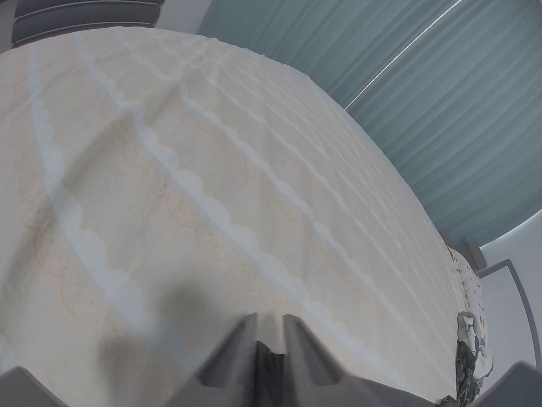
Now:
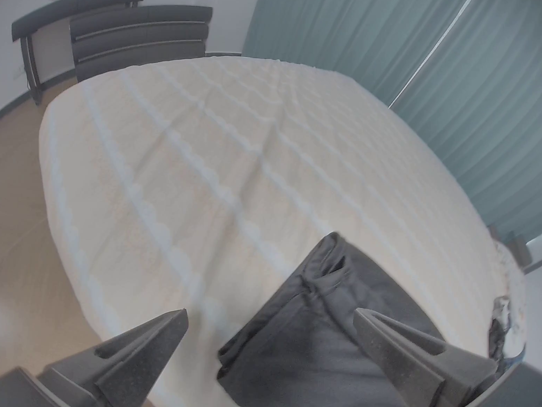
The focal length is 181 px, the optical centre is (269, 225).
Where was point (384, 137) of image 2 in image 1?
[340, 140]
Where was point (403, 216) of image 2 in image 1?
[369, 268]
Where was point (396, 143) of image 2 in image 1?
[354, 148]
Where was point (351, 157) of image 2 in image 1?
[291, 171]
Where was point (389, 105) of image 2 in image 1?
[344, 108]
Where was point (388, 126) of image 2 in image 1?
[344, 127]
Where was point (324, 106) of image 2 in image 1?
[261, 91]
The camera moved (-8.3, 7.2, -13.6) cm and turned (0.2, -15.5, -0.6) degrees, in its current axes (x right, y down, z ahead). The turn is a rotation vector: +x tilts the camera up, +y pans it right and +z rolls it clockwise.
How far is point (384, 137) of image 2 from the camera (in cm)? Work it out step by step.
Same point in image 1: (340, 140)
Lens distortion: too large to triangulate
Depth by eye: about 48.2 cm
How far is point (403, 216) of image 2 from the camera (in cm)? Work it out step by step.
Same point in image 1: (369, 268)
Lens distortion: too large to triangulate
Depth by eye: about 29.9 cm
